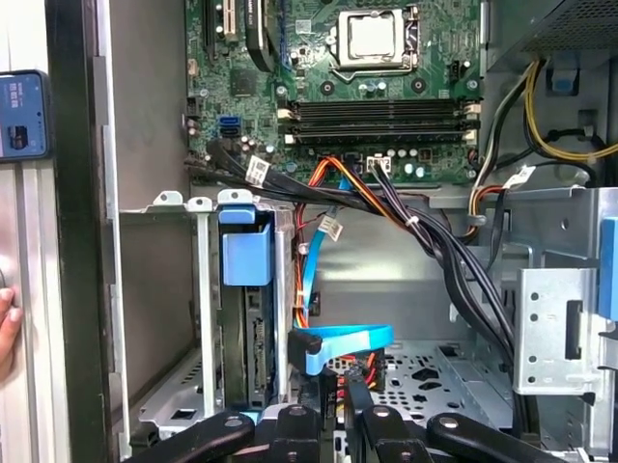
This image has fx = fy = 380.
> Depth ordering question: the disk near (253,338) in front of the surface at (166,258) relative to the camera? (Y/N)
Y
